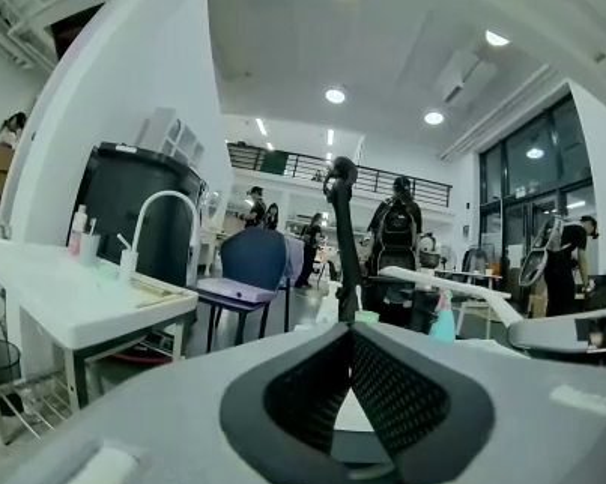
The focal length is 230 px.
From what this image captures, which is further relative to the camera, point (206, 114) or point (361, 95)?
point (361, 95)

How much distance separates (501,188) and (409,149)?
300.8 centimetres

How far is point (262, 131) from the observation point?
20.962ft

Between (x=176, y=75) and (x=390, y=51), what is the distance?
4267 mm

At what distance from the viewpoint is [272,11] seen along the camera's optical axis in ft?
10.938

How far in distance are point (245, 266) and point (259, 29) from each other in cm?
539.4

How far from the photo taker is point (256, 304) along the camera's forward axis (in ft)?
3.486

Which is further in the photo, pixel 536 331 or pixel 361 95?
pixel 361 95

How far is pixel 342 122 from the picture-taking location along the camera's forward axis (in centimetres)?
618.9

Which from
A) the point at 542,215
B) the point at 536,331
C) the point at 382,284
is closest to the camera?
the point at 536,331

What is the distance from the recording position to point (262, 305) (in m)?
1.119

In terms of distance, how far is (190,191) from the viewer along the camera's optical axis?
118.3 centimetres

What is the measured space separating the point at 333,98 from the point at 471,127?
12.593ft

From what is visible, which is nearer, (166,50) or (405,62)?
(166,50)

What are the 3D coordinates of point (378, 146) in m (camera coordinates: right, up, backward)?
(2.218, 2.903, -6.221)

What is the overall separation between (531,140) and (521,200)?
1492mm

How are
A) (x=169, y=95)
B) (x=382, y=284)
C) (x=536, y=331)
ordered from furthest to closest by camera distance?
(x=169, y=95)
(x=382, y=284)
(x=536, y=331)

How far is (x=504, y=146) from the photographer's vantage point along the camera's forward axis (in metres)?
4.083

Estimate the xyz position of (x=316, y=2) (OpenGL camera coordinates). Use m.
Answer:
(0.003, 4.555, -2.994)

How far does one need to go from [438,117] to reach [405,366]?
675.1 cm

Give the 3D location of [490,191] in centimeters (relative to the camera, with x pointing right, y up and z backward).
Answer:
(490.1, 123.6, -459.4)

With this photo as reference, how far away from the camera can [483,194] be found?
4.898 meters

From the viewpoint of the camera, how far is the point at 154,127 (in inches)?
82.59
